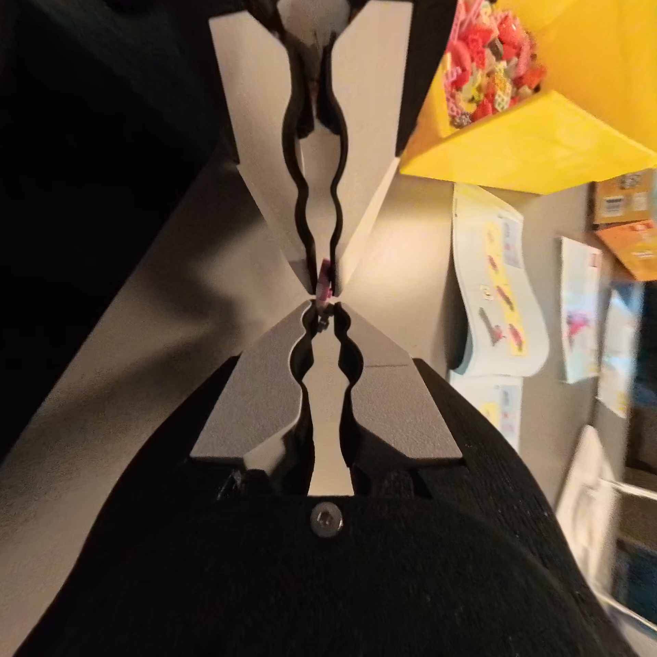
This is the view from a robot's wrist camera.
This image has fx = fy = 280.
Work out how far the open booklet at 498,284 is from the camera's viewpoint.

about 27.8 cm

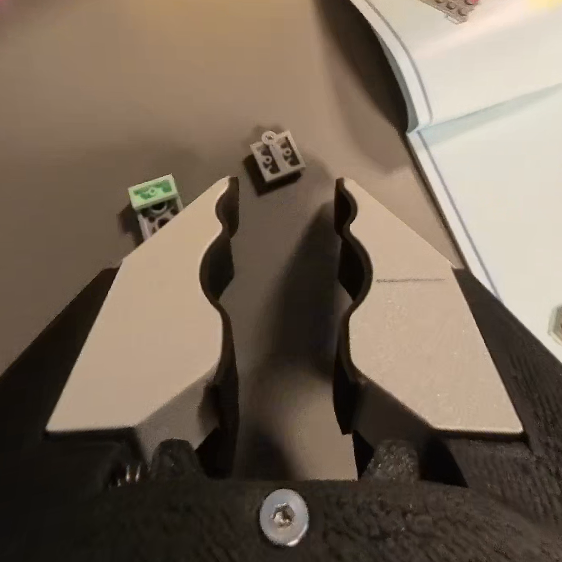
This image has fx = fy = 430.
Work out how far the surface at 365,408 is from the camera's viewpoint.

about 7.4 cm

